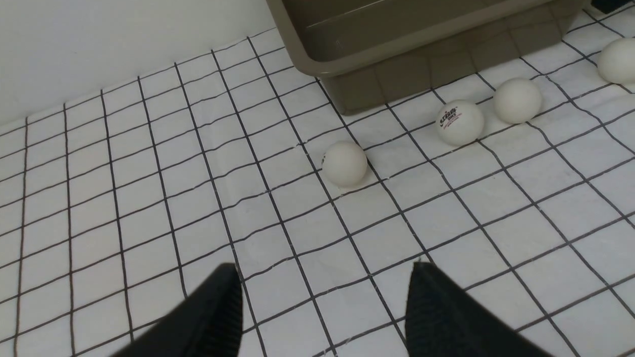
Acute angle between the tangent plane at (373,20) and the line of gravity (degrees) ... 90 degrees
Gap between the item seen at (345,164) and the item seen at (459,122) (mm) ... 68 millimeters
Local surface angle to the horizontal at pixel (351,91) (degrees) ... 75 degrees
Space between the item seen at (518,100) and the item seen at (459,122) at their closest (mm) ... 23 millimeters
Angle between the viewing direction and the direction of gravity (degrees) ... 38 degrees
